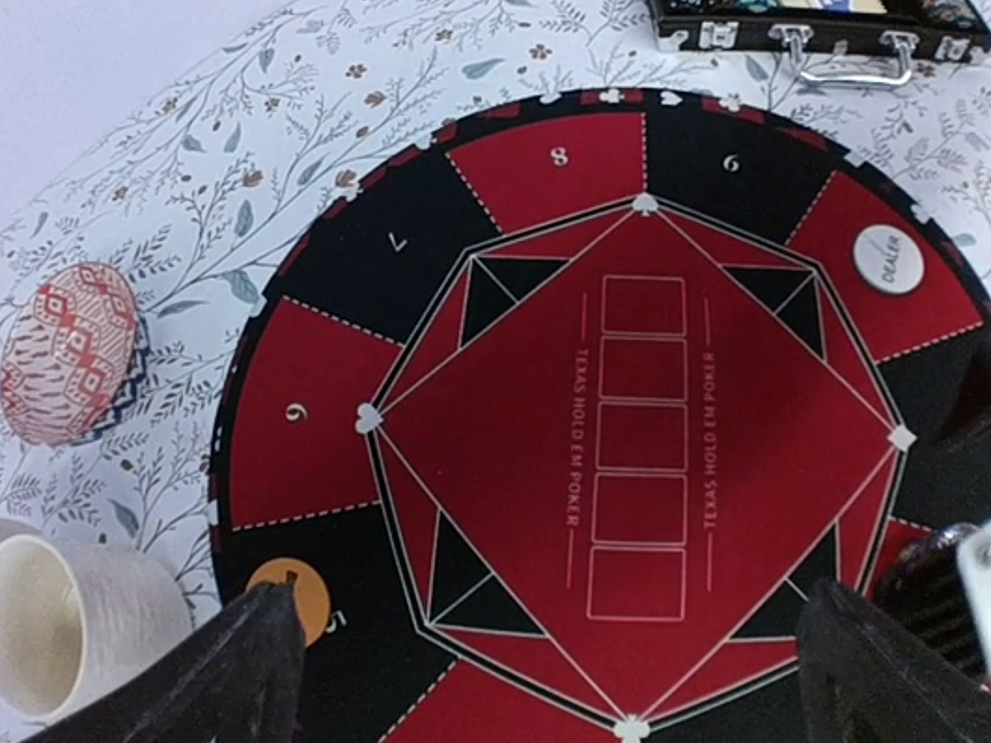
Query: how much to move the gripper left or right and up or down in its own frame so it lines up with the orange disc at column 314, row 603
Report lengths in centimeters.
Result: You'd move 12 centimeters to the left and 17 centimeters down.
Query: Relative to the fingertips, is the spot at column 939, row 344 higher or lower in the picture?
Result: In the picture, the spot at column 939, row 344 appears higher than the fingertips.
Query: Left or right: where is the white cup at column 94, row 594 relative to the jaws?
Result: That's left.
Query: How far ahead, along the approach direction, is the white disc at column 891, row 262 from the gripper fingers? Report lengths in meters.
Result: Around 0.26 meters forward.
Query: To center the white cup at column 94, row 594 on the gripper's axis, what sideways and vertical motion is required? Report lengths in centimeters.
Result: The sideways and vertical offset from the gripper's axis to the white cup at column 94, row 594 is 20 centimeters to the left and 12 centimeters down.
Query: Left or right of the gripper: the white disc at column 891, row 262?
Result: Right, that's it.
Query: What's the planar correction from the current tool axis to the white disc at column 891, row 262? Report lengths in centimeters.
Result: Aligning the claw with the white disc at column 891, row 262 in gripper coordinates takes 21 centimeters to the right and 4 centimeters down.
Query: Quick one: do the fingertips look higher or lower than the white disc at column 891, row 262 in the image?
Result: The fingertips are lower in the image.
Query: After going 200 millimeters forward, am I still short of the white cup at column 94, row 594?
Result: No
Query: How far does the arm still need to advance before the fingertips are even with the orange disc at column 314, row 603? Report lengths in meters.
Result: About 0.12 meters.
